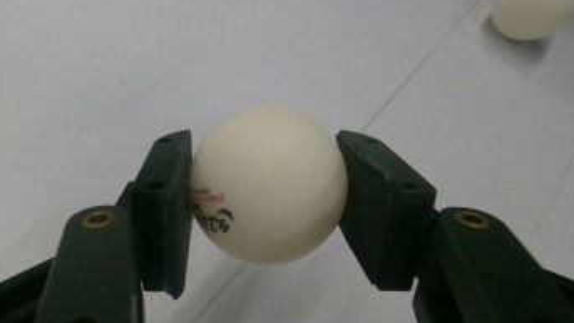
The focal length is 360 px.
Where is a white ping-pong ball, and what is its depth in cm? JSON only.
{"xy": [268, 171], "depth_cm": 9.5}
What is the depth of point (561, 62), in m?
0.219
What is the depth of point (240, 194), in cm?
9.6
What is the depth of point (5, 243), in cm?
14.3
